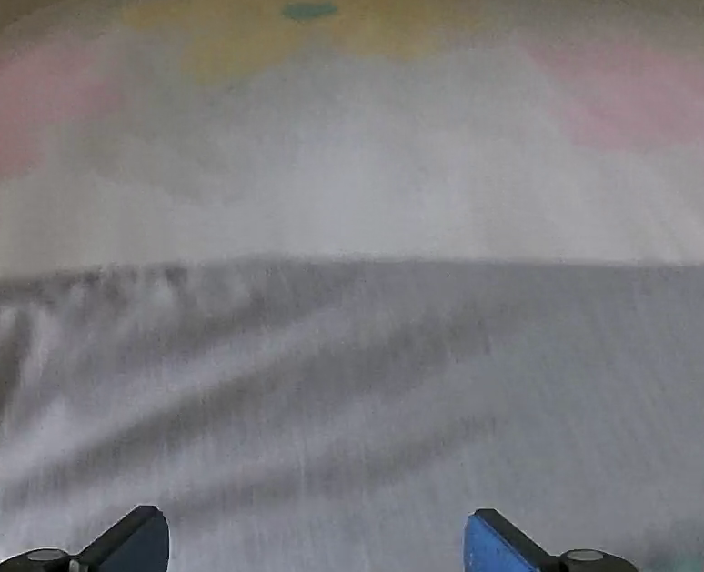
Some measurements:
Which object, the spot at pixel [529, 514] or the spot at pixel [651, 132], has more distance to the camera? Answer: the spot at pixel [651, 132]
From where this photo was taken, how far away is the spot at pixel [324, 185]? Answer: 21.3 in
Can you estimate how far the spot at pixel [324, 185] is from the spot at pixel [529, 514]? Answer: 11.9 in
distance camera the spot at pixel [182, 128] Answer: 23.7 in
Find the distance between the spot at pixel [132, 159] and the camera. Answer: 22.6 in
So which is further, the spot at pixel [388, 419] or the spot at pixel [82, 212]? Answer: the spot at pixel [82, 212]
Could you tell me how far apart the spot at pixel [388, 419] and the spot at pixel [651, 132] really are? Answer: 16.0 in
